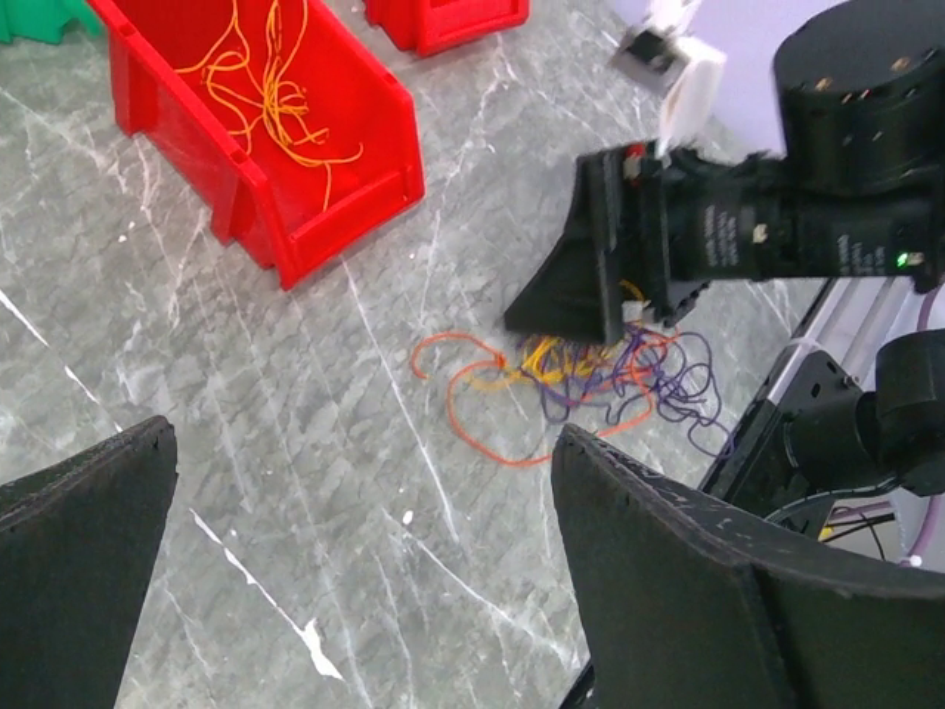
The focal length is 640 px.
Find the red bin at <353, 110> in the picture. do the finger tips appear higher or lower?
Lower
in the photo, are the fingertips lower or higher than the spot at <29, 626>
Higher
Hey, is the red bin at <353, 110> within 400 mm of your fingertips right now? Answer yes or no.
Yes
